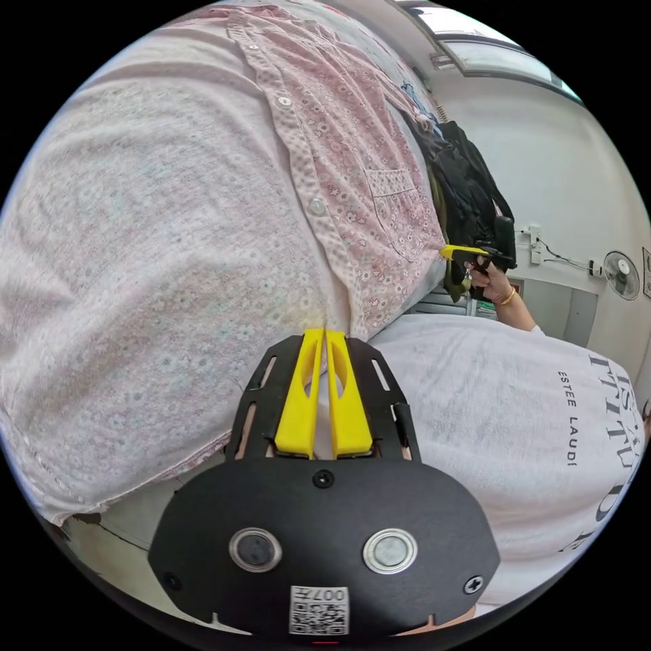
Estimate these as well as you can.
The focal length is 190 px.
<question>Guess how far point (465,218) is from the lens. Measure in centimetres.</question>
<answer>It's 57.8 cm away.</answer>
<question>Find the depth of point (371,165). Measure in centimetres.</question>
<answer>Close to 24.2 cm.</answer>
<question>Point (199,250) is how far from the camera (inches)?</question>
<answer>4.7 in, roughly.</answer>
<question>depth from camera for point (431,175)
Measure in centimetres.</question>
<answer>Looks like 47.6 cm.</answer>
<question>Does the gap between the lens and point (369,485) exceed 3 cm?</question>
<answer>yes</answer>
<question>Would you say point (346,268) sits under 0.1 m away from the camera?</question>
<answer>no</answer>
